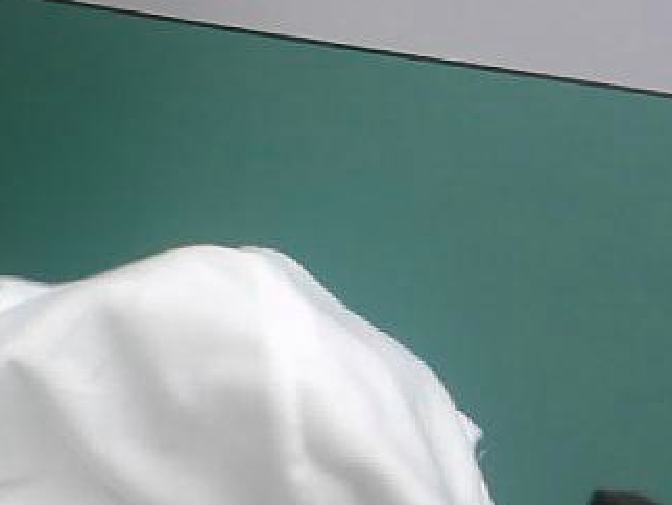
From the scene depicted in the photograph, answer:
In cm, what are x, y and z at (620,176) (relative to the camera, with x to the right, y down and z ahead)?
(10.0, -2.7, 38.5)

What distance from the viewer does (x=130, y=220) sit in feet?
1.159

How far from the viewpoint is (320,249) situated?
14.03 inches

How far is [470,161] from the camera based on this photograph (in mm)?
381

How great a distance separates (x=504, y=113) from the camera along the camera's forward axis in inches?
15.51

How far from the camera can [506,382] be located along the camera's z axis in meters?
0.341

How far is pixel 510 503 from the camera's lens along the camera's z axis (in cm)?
32.2

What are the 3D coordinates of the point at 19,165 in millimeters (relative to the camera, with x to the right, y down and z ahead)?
(-112, -31, 358)

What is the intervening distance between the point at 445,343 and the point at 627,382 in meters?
0.058

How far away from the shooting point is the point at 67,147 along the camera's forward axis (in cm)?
36.5

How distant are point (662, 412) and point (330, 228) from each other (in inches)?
4.78

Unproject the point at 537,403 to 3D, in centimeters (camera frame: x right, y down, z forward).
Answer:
(6.4, 4.8, 33.9)

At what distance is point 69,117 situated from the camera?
0.371m

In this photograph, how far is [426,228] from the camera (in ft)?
1.199

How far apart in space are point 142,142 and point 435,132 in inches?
4.20

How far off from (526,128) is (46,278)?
182 mm

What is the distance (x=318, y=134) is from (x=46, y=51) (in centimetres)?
10.8
